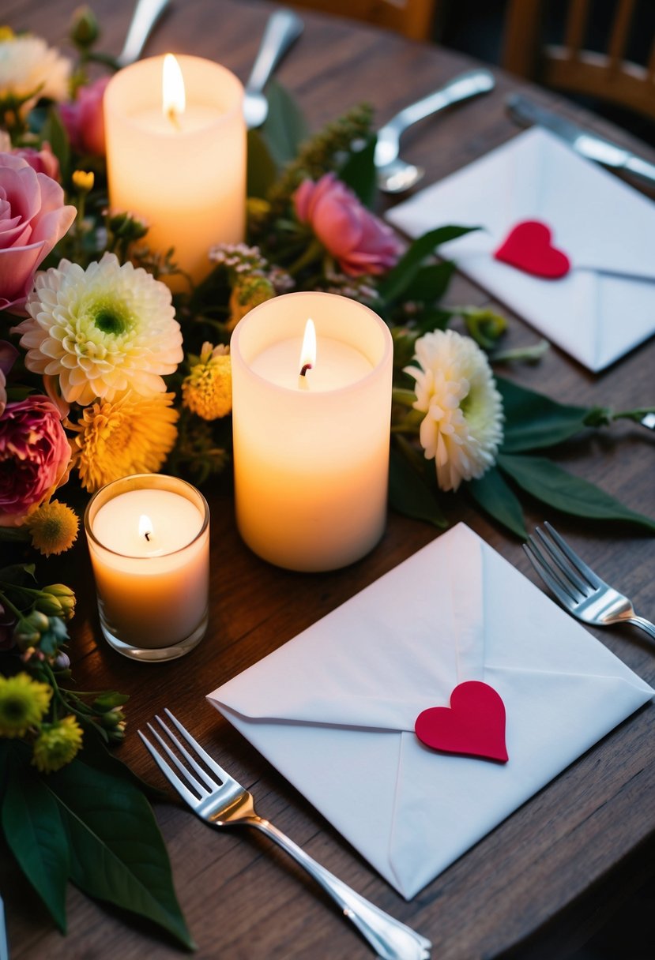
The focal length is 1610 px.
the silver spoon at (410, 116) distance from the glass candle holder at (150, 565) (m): 0.415
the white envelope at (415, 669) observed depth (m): 0.704
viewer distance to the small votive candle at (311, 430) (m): 0.689
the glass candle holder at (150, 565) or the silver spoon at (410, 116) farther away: silver spoon
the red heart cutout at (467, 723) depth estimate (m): 0.681
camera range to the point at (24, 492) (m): 0.672
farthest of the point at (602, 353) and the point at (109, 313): point at (602, 353)
